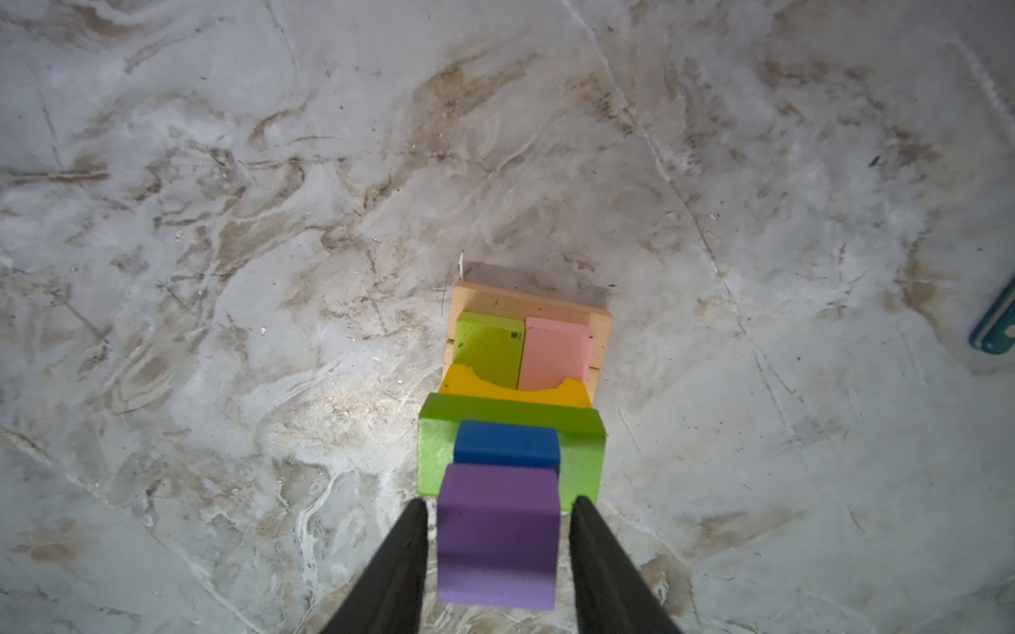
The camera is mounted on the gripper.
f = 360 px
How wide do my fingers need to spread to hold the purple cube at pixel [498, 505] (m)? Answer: Roughly 0.028 meters
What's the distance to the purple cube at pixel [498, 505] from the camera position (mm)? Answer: Roughly 83 millimeters
